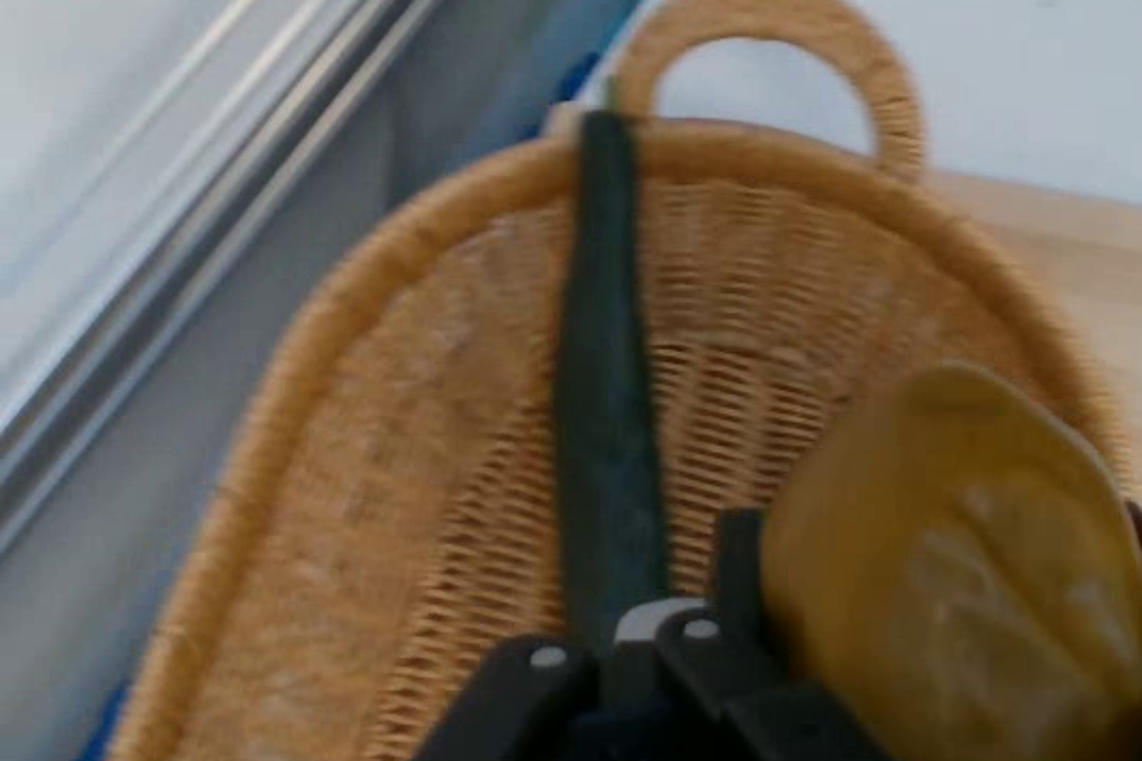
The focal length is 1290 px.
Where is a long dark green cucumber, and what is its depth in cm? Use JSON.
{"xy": [611, 513], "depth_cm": 38.3}
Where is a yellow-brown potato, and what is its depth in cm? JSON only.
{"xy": [954, 573], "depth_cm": 13.8}
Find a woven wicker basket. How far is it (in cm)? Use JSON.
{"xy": [378, 539], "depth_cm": 43.1}
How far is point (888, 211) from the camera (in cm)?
42.4
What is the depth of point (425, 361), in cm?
44.5
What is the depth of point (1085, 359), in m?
0.39
